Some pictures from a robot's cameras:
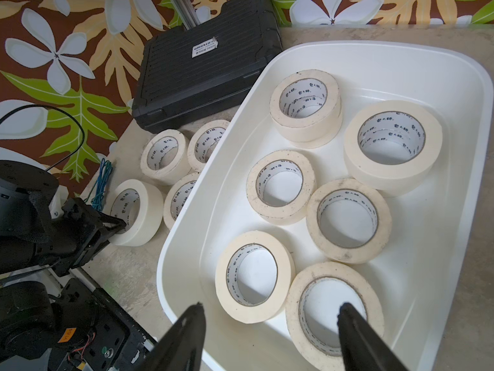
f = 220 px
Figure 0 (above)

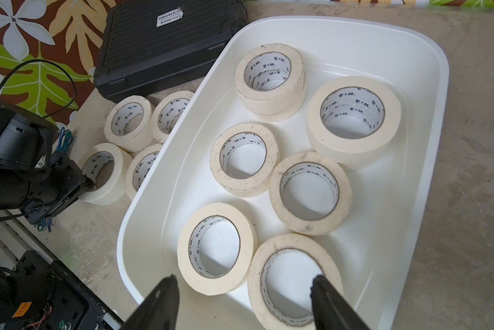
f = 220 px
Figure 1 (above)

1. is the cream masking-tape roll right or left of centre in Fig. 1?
right
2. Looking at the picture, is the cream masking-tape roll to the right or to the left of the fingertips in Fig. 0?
right
